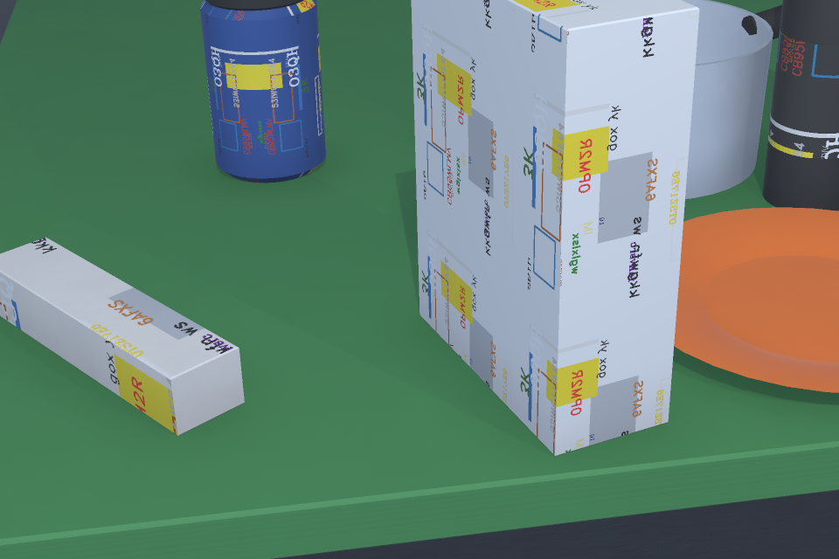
Input: Tell me the distance from the camera to the box @ (556, 201).
a: 264 mm
b: 581 mm
c: 120 mm
Output: b
Input: I need the actual distance from the box @ (556, 201) to point (585, 244), not the on-screen one.
a: 52 mm
b: 26 mm
Output: b
Input: need distance point (663, 113) to point (835, 333)
a: 413 mm
b: 782 mm
c: 218 mm
Output: c
Input: Please tell me the depth of point (693, 194) as seen from the camera.
a: 897 mm
b: 1289 mm
c: 1850 mm
d: 2657 mm
Output: a
Input: Which is more close to camera, point (835, 333) or point (585, 244)?
a: point (585, 244)
b: point (835, 333)
Output: a
Input: How far is point (515, 483) from where the picture was taken?
a: 433 mm
b: 623 mm
c: 209 mm
d: 301 mm
Output: b
Input: Tell me the distance from the viewpoint to point (256, 29).
a: 881 mm
b: 1700 mm
Output: a
